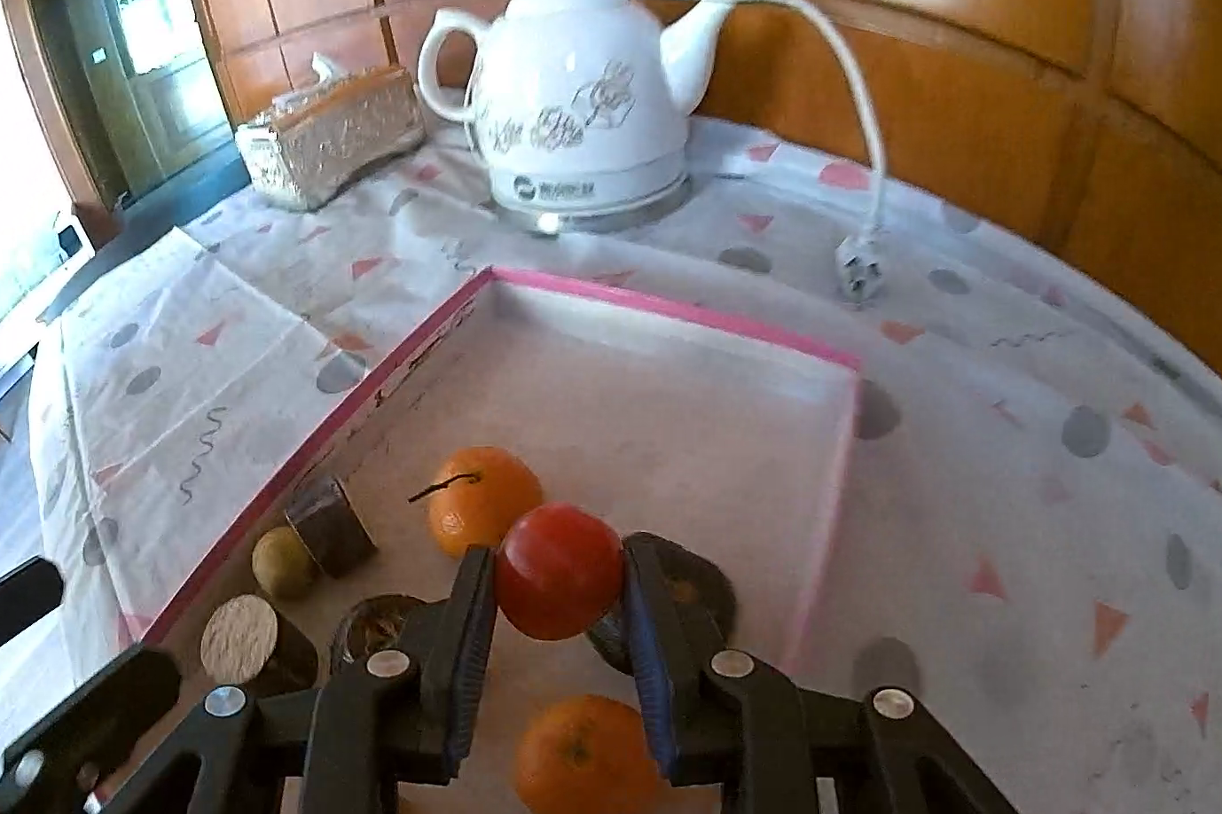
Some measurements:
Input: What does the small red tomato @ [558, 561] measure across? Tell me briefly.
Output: In reality, the small red tomato @ [558, 561] is 3.0 cm wide.
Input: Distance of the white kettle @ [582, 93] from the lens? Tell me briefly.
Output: In camera coordinates, the white kettle @ [582, 93] has a depth of 28.3 cm.
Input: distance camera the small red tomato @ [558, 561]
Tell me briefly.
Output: The distance between the lens and the small red tomato @ [558, 561] is 11.1 cm.
